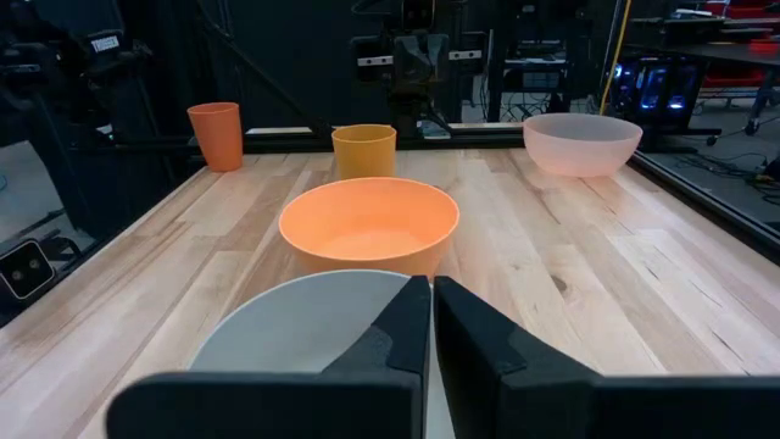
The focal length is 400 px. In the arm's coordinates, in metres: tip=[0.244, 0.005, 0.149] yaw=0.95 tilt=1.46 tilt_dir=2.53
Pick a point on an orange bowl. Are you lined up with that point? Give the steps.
Orange bowl: pixel (374, 223)
Going straight down, the gripper lands: below the image
Error right in the image ≈ -0.038 m
Error up in the image ≈ 0.316 m
Image right, in the arm's axes = (cos(yaw), sin(yaw)) = (cos(0.95), sin(0.95)) = (0.582, 0.813)
Image up, in the arm's axes = (-sin(yaw), cos(yaw)) = (-0.813, 0.582)
Move = error right × image right + error up × image up = -0.038 × (0.582, 0.813) + 0.316 × (-0.813, 0.582) = (-0.279, 0.153) m
New position = tip + move = (0.244, 0.005) + (-0.279, 0.153) = (-0.035, 0.158) m
Length of the move = √((-0.279)² + 0.153²) = 0.318 m
Lined up (within 0.02 m)? 0.318 ≥ 0.02, so no
